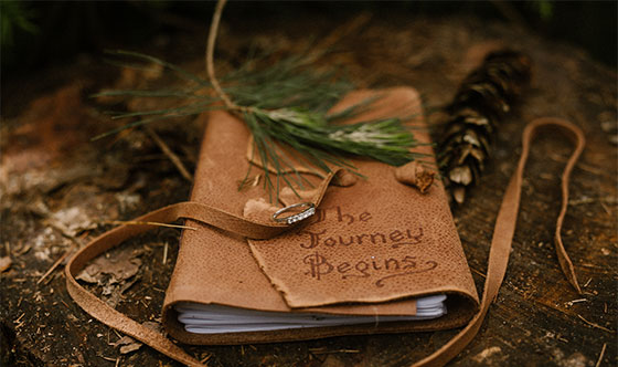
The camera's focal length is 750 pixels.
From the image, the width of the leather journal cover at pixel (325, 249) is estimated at 4.9 inches.
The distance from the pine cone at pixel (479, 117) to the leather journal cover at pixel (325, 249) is 5.0 inches.
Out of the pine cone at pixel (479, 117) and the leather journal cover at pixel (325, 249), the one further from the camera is the pine cone.
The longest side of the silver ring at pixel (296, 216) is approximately 0.8 inches.
